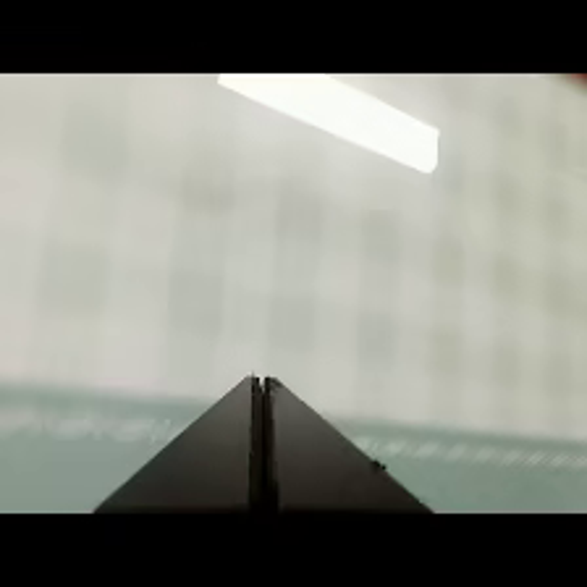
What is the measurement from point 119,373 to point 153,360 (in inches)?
0.90

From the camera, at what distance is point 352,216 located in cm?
49.0

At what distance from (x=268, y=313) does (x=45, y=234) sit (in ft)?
0.51

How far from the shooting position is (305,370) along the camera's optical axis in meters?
0.45

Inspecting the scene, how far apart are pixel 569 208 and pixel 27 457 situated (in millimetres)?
570

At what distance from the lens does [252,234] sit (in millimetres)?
438

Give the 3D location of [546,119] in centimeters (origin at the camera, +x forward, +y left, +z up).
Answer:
(64.6, -28.0, 19.0)

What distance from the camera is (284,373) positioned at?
437 mm

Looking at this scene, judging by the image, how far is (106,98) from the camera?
39.0cm

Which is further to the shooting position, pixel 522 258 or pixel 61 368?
pixel 522 258

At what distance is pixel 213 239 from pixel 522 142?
370mm

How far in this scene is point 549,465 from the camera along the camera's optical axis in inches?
22.74

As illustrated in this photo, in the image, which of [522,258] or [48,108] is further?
[522,258]

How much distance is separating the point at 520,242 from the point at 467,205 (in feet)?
0.25

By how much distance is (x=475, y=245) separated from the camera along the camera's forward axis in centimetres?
56.6

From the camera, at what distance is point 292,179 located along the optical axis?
46.2 cm

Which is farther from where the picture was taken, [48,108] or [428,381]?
[428,381]

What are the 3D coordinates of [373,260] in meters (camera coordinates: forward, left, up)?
(0.496, -0.079, 0.034)

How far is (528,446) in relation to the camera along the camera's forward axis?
1.858 feet

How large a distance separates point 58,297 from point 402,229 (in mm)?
283

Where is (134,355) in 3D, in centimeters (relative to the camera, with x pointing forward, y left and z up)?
(38.0, 8.4, -3.1)
